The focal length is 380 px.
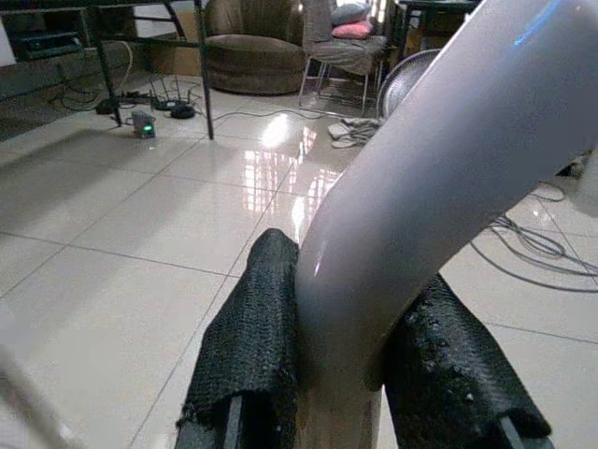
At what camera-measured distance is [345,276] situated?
0.063 m

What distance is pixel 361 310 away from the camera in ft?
0.209

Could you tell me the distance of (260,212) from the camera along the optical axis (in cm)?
132.1

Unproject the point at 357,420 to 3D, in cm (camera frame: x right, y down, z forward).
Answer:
(1.3, 4.3, 8.2)

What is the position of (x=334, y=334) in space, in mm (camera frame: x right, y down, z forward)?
(6, 20, 67)

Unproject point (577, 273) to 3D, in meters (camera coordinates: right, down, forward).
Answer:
(0.814, 0.147, 1.102)

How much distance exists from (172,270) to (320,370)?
3.468 ft

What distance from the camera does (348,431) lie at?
0.268 ft

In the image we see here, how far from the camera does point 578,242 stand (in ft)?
4.045

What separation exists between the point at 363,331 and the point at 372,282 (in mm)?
11

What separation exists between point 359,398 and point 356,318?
0.023 metres

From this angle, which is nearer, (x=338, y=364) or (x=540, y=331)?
(x=338, y=364)

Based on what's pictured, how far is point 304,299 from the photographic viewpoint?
0.230ft

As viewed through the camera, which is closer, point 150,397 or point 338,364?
point 338,364

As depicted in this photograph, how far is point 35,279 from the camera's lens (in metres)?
1.023

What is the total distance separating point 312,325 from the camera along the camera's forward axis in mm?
69

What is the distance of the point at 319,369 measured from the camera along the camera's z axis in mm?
72

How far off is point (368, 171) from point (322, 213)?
0.043 ft
